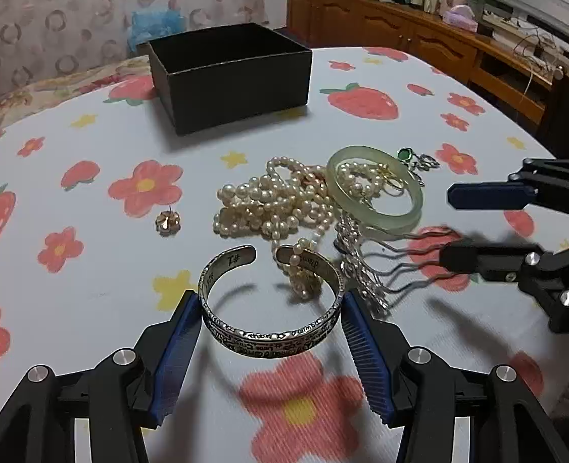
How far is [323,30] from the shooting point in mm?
1722

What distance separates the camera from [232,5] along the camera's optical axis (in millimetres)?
1689

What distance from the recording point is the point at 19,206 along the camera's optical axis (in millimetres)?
181

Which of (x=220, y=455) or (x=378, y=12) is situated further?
(x=378, y=12)

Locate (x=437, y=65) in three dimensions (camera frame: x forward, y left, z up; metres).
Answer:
(1.158, -0.716, 0.753)

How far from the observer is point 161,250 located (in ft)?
0.553

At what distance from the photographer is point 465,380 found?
0.071 meters

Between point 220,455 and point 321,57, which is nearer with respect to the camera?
point 220,455

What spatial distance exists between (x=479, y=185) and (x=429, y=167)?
73 mm

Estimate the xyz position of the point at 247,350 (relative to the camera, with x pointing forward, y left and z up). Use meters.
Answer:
(0.107, 0.013, -0.043)

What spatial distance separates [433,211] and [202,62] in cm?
28.5

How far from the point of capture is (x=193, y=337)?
105 millimetres

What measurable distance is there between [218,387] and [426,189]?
0.193 metres

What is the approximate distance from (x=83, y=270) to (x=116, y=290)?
0.097 ft

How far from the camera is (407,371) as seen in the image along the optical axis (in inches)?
2.92

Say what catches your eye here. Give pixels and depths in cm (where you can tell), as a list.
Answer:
- pale green jade bangle [374,190]
- tablecloth [71,329]: 13.1 cm
- silver cuff bangle [271,304]
- pearl necklace [273,203]
- open black box [230,76]: 22.1 cm
- wavy-pronged silver hair comb [394,268]: 17.0 cm

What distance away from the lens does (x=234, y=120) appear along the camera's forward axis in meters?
0.255

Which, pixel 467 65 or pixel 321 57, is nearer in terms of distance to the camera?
pixel 321 57
